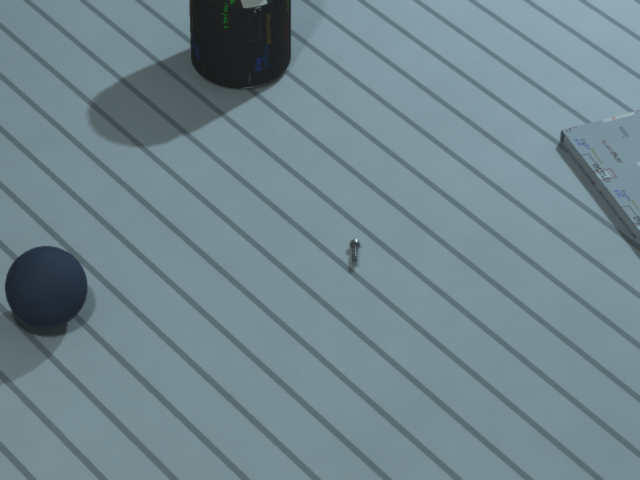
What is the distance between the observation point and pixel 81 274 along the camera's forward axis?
5.059ft

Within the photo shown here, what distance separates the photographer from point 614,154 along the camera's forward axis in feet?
5.552

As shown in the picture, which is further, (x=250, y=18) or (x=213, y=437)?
(x=250, y=18)

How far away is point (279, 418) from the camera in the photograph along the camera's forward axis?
150.0cm

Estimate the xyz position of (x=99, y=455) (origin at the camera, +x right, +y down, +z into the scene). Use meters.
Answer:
(-0.145, 0.141, 1.473)

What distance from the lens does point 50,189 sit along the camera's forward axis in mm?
1672

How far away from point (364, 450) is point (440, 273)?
0.182 m

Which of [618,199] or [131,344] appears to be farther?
[618,199]

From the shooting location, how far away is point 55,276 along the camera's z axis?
152.6 centimetres

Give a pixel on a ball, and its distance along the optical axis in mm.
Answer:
[46,287], 1523 mm

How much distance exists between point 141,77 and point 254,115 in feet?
0.333

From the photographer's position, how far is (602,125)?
171.8cm

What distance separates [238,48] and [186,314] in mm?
257

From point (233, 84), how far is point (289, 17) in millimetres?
68

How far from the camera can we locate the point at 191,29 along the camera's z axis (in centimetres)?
175.5

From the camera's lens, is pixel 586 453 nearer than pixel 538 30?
Yes

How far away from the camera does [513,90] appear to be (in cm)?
176.9

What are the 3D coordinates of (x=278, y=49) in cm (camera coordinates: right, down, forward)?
(-3.2, -14.9, 175.0)
